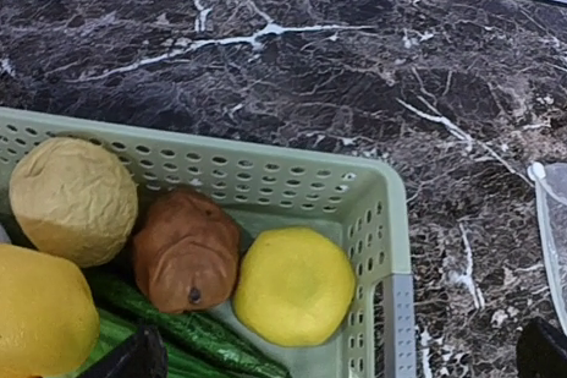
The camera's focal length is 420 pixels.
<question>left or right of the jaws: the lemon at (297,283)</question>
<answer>Left.</answer>
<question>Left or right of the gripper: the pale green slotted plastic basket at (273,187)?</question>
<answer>Left.</answer>
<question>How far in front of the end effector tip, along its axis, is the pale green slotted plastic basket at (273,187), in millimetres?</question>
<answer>155 mm.</answer>
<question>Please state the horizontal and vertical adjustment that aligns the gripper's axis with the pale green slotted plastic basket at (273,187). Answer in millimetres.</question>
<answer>Left 41 mm, then down 50 mm.</answer>
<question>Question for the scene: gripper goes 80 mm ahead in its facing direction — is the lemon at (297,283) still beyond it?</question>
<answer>Yes.</answer>
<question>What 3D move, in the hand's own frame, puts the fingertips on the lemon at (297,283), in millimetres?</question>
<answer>Left 23 mm, then down 78 mm, then forward 102 mm.</answer>
